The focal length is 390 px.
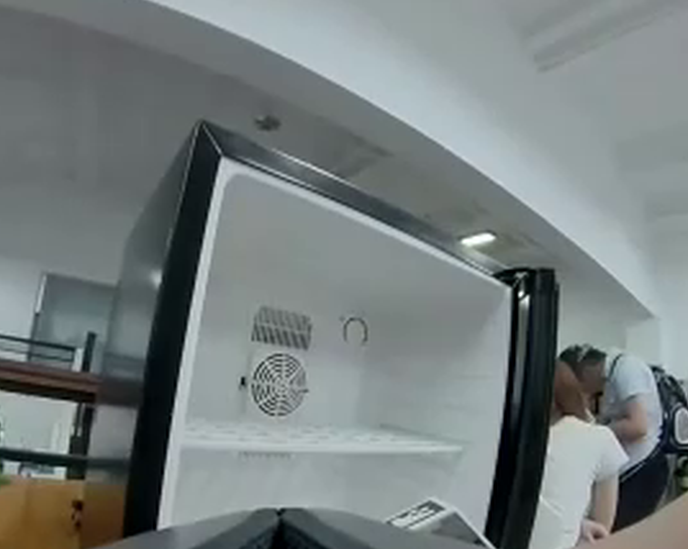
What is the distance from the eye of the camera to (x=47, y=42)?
1727 millimetres

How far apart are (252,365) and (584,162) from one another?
10.653 feet

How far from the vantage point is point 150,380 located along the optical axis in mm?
195

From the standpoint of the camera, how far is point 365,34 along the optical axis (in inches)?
61.92

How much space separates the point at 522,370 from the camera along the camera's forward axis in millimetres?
433

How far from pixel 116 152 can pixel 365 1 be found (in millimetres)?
2350

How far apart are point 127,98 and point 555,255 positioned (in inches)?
123.87

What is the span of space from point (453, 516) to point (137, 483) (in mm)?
236

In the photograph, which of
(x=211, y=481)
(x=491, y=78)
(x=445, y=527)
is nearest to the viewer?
(x=445, y=527)

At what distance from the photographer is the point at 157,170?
3182mm

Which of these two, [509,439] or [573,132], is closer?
[509,439]

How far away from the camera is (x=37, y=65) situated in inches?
73.29

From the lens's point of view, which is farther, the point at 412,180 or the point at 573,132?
the point at 412,180

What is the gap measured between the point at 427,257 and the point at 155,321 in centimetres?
26.1

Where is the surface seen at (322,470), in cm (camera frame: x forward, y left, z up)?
(50.6, 2.5, -27.9)

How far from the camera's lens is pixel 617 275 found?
295.9cm

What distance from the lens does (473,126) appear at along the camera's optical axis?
6.310 ft

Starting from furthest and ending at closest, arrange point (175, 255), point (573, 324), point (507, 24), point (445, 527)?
point (573, 324) > point (507, 24) > point (445, 527) > point (175, 255)

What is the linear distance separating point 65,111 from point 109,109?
362 mm

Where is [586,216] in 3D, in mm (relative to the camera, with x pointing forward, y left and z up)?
(2685, -1772, 447)

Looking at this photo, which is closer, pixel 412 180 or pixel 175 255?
pixel 175 255

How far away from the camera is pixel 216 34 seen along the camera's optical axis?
3.810 feet

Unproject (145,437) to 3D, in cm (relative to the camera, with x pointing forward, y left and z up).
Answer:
(18.7, 11.1, -9.2)
